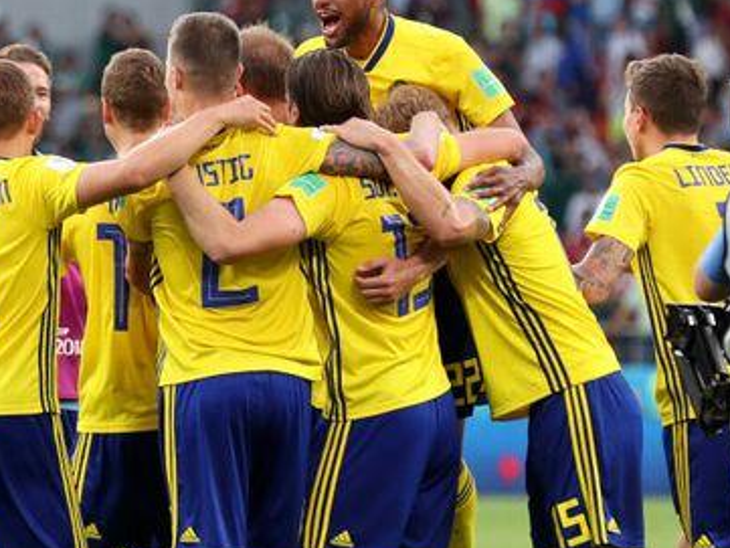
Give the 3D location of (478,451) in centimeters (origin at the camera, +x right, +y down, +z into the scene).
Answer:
(112, 175, 5024)

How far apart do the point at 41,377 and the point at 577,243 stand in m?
41.0

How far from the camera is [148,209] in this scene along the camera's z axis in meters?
15.5

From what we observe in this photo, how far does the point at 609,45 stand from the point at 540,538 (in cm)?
4884

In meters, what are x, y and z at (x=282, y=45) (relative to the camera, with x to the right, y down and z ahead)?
(-0.26, -0.72, 15.99)

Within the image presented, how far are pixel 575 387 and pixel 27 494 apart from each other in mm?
1893

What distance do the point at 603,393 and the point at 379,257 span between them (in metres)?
1.06

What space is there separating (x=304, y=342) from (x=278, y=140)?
2.02ft

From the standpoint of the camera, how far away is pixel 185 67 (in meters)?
15.4

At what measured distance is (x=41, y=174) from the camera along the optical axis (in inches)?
604

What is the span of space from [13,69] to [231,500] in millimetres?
1700

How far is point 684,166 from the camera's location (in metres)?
16.8

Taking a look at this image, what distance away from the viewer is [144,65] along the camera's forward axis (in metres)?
16.2

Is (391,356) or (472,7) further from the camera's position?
(472,7)

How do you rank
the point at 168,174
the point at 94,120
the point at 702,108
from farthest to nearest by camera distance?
the point at 94,120 → the point at 702,108 → the point at 168,174

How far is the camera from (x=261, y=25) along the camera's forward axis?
54.4 ft

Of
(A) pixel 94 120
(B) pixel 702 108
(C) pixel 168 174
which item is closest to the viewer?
(C) pixel 168 174

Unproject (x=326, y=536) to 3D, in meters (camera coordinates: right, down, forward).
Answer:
(-0.12, 0.79, 15.37)

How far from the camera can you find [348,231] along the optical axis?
1558 cm

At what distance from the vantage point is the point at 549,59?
64876mm

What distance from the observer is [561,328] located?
16371mm

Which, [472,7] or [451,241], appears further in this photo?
[472,7]

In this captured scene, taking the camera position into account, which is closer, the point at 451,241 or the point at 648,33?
the point at 451,241
